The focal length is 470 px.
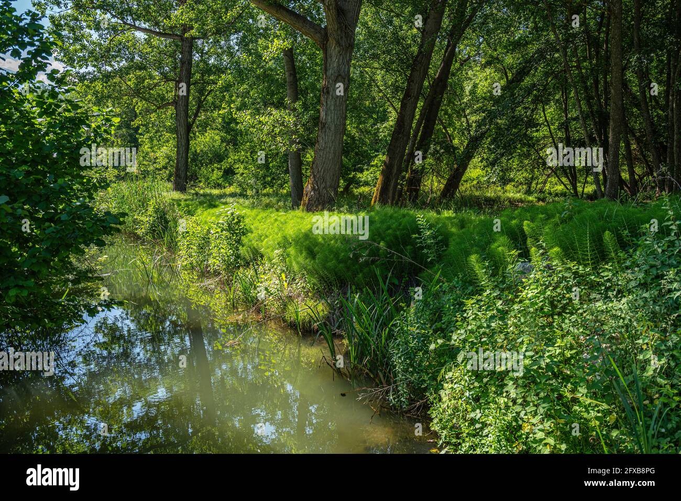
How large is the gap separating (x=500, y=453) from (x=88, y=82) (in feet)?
65.3

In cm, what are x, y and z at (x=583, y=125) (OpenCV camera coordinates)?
(485, -249, 933)

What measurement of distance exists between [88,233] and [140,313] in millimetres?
4172

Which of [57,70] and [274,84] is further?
[274,84]

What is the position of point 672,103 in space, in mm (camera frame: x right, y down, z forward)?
(6983, -3087, 9836)

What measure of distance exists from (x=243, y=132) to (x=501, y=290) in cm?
1881

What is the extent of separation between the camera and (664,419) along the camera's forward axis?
106 inches

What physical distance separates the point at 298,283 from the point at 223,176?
3157cm

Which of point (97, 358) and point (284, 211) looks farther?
point (284, 211)

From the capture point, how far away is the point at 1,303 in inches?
173

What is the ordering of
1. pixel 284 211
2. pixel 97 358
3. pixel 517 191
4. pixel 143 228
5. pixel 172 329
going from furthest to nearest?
1. pixel 517 191
2. pixel 143 228
3. pixel 284 211
4. pixel 172 329
5. pixel 97 358

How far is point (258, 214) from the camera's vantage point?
9.54 meters

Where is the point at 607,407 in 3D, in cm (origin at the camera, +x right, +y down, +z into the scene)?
(162, 95, 284)

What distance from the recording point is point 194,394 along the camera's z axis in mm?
5035

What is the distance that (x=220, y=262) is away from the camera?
875 cm

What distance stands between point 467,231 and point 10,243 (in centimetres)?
475

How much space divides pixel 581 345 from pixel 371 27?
42.8 feet

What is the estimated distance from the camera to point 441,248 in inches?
228

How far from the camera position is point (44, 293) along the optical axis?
15.8 feet

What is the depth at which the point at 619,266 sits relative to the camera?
12.6 ft

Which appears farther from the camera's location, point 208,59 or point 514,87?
point 208,59

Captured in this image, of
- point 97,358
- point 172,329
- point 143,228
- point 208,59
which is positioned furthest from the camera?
point 208,59

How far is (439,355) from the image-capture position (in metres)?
4.27
